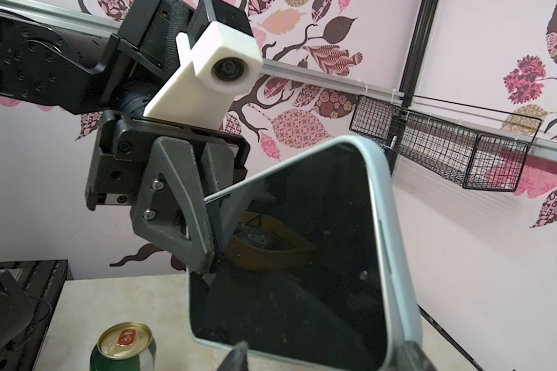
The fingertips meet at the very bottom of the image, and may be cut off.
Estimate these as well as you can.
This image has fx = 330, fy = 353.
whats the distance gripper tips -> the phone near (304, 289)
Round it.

3 centimeters in a straight line.

